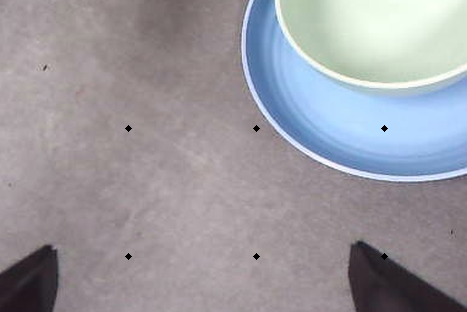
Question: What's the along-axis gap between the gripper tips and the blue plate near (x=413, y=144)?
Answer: 199 millimeters

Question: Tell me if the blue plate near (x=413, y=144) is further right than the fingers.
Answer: Yes

